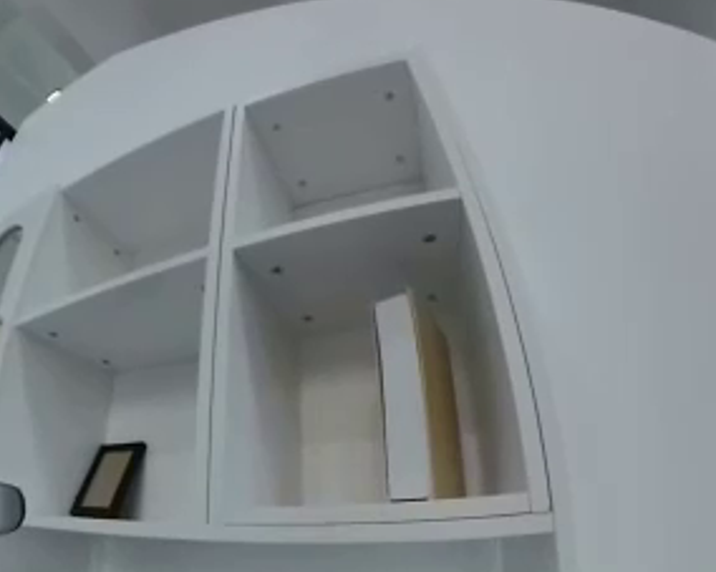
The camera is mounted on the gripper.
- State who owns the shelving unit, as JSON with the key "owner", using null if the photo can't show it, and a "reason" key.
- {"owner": null, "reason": "The photo can't show who owns the shelving unit."}
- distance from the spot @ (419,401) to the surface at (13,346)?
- 60.9 cm
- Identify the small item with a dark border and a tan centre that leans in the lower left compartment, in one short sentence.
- It looks like a small picture frame.
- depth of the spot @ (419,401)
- 34.6 cm
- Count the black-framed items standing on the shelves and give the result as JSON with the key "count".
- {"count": 1}
